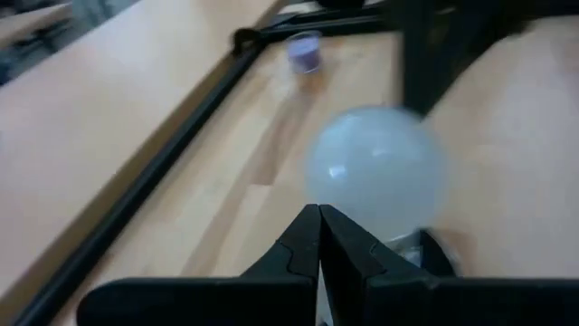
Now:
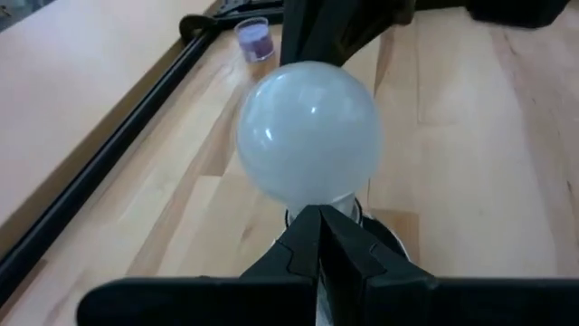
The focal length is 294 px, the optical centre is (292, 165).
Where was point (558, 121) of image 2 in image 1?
out of view
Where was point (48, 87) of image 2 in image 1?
[111, 94]
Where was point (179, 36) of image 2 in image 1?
[229, 48]
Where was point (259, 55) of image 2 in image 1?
[308, 68]
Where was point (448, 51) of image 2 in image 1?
[503, 66]
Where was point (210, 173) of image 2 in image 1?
[260, 182]
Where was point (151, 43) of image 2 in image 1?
[203, 54]
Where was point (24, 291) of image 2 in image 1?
[93, 280]
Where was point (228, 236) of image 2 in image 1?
hidden
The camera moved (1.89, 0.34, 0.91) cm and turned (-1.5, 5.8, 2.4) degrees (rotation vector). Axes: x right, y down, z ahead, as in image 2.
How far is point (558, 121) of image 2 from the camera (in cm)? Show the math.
Same point in image 1: out of view, so can't triangulate
Depth ~ 25.4 cm
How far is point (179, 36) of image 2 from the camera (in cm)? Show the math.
Same point in image 1: (229, 48)
Lens distortion: small
Without the rotation = (229, 48) rotated by (1.5, -5.8, -2.4) degrees = (191, 39)
Disparity in x = 191 - 179 = 12 px
Pixels from centre = 191 - 292 = -101 px
Depth = (focal length * move right - pixels from centre * move ahead) / disparity = (294 * 1.89 - (-101) * 0.91) / 12 = (555.66 - (-91.91)) / 12 = 647.57 / 12 = 54.0 cm
